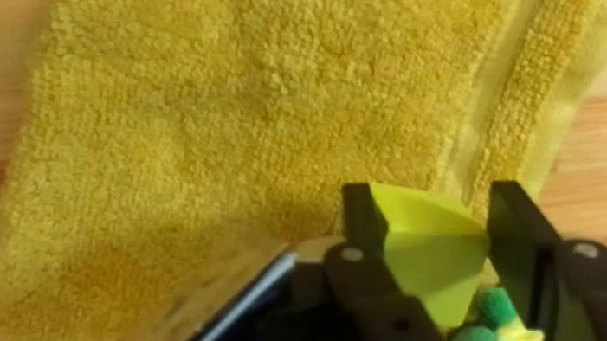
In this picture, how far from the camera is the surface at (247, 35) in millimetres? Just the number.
186
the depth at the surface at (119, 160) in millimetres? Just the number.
195
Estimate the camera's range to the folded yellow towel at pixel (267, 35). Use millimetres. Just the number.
186
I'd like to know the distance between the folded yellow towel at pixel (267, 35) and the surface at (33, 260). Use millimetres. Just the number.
99
